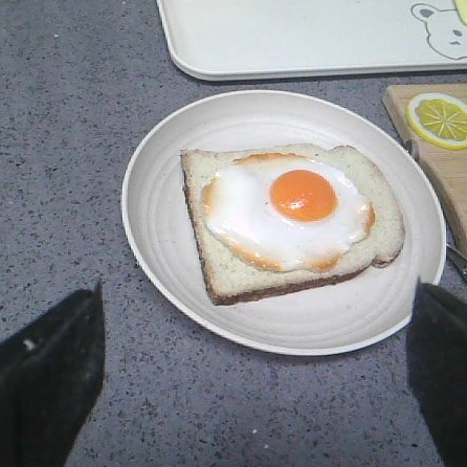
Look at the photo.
left or right: which way does the round white plate near column 352, row 314 go to reach the tray near column 251, row 24?
left
The spot occupied by the round white plate near column 352, row 314 is where the bread near column 234, row 281 needs to end up; what move in the camera's left/right, up/down and forward/back directions gets it there? (Unit: centimeters) Roughly is fine.
7 to the right, 2 down and 1 forward
For the tray near column 251, row 24 to reach the bread, which depth direction relative to the camera is needed: farther or closer?
closer
Is the bread narrow enough for fingers limited to a 5.5 centimeters opening? Return a boolean.
False
Tell me whether the tray near column 251, row 24 needs to go down or up in the image to reach the bread.
down
